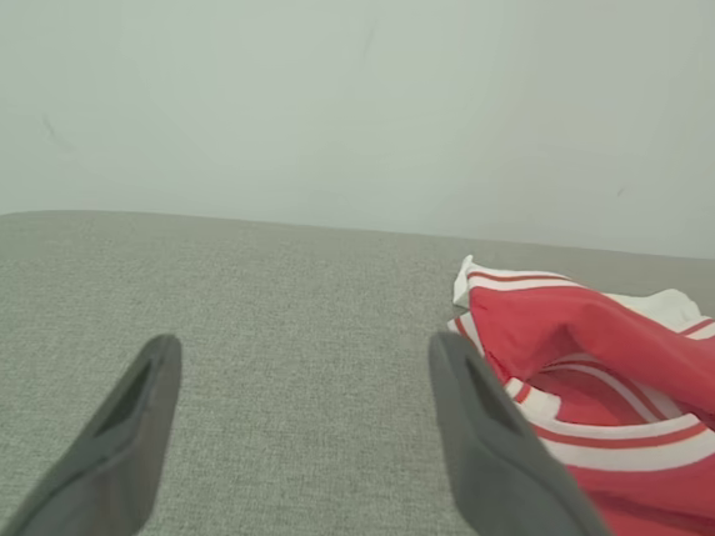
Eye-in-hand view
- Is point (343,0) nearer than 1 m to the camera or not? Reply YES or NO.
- YES.
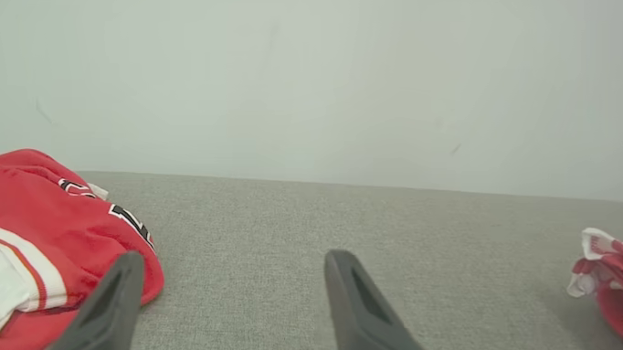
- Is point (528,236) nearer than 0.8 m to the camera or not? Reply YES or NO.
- YES.
